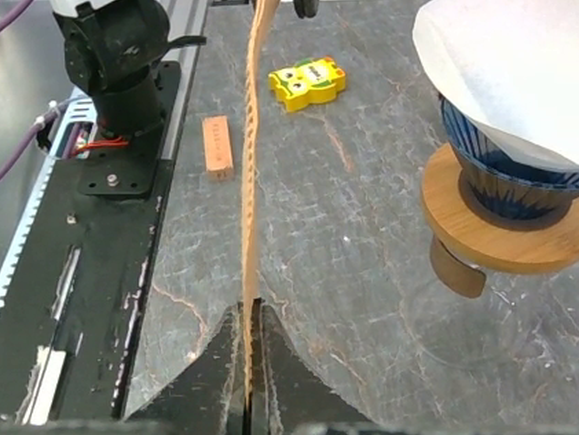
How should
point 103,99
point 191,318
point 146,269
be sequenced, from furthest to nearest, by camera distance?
point 103,99, point 146,269, point 191,318

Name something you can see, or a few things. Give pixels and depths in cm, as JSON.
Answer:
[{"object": "white filter", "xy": [557, 70], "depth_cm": 25.4}]

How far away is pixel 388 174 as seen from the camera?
21.69 inches

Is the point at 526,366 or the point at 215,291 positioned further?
the point at 215,291

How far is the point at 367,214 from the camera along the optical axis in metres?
0.52

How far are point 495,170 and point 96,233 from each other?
35.6cm

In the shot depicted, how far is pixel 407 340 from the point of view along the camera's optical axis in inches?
17.36

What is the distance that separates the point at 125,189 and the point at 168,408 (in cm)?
48.2

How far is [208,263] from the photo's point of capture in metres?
0.49

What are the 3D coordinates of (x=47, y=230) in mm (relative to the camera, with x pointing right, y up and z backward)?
(-217, -12, -521)

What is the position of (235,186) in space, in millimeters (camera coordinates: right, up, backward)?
(-50, 28, -549)

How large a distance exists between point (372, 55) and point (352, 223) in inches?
9.48

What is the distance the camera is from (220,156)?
1.826 feet

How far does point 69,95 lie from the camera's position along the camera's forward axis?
0.65m

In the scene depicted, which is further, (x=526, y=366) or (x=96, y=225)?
(x=96, y=225)

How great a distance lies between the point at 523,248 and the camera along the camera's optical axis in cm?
31.4

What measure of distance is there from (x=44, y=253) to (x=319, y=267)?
23.8 cm

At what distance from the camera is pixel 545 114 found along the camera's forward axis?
24.5 cm
